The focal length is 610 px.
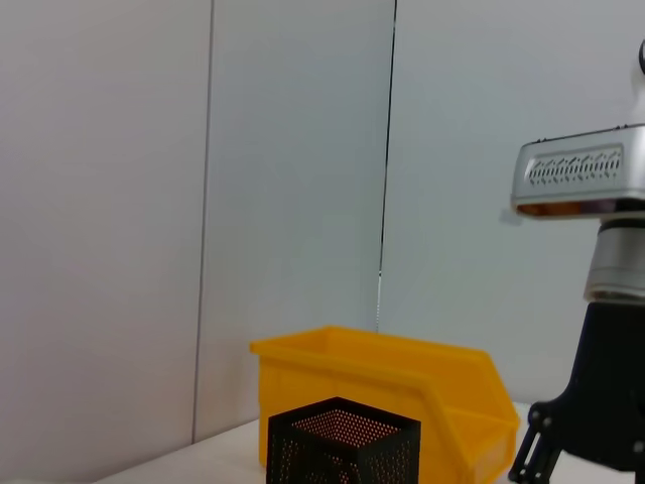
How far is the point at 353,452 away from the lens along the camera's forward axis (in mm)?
348

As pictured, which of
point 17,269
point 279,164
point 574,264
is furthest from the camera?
point 574,264

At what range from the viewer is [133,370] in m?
0.576

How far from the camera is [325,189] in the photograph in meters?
0.820

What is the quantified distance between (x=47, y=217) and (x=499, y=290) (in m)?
0.622

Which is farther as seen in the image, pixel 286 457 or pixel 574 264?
pixel 574 264

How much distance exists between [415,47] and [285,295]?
1.453ft

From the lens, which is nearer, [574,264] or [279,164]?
[279,164]

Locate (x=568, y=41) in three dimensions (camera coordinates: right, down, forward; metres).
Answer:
(0.338, -0.272, 0.830)

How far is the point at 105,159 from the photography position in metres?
0.535

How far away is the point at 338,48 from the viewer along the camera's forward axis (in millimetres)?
827

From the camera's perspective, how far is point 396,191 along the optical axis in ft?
3.137

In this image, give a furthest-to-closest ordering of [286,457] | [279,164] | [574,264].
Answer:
[574,264], [279,164], [286,457]

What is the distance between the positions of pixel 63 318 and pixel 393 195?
571 millimetres

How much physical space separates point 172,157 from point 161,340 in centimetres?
17.8

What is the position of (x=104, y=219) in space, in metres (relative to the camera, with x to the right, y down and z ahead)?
(-0.184, -0.022, 0.538)

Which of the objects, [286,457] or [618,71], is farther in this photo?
[618,71]

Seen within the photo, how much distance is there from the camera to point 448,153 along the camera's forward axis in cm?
91.4

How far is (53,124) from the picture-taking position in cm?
49.3

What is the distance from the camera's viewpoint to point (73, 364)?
20.60 inches

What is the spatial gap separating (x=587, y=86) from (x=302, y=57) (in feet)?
1.246

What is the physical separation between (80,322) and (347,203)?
443mm

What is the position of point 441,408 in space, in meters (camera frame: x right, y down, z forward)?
(0.096, 0.126, 0.471)
